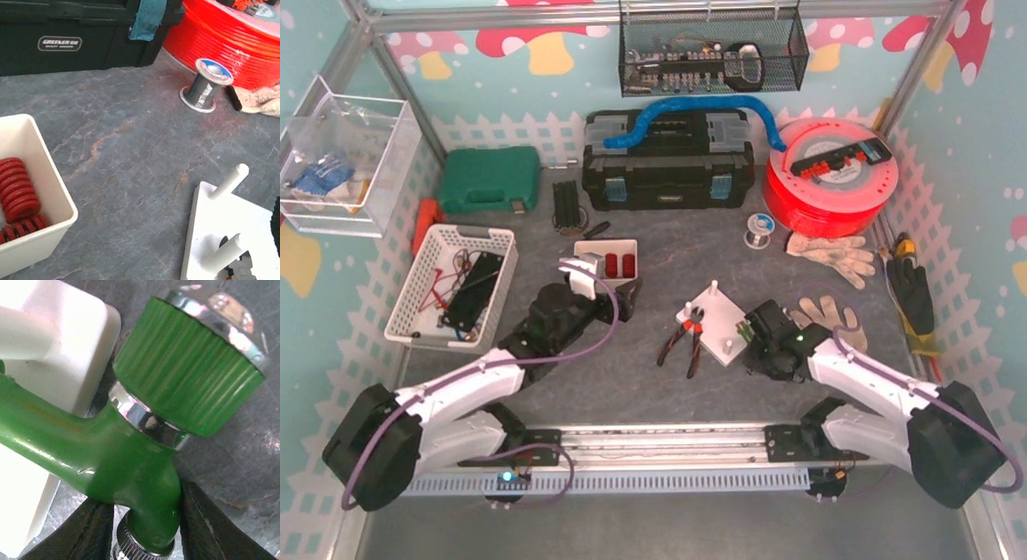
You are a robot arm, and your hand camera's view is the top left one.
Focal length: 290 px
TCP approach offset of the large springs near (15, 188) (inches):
5.0
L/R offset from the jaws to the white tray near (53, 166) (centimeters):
left: 6.6
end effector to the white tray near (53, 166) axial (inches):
4.7
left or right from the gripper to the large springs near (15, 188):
left
